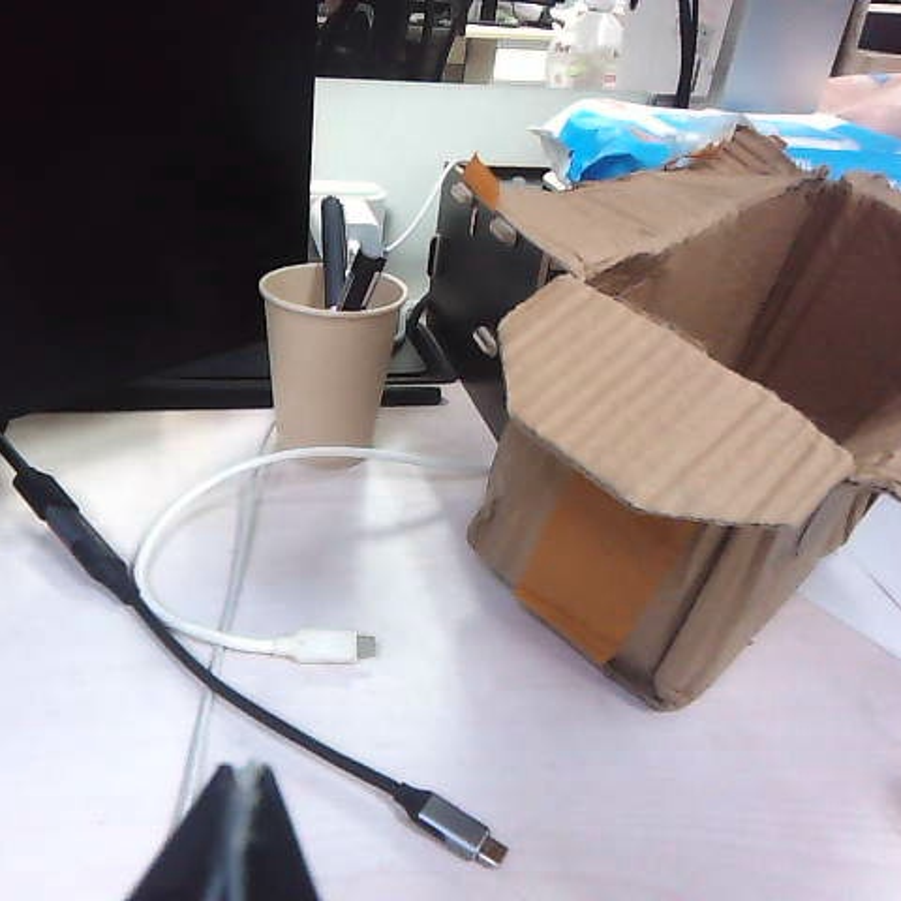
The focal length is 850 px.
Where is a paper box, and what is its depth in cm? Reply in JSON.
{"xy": [714, 376], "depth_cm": 24.0}
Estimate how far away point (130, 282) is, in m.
0.392
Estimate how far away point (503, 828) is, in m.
0.269
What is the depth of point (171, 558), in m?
0.381
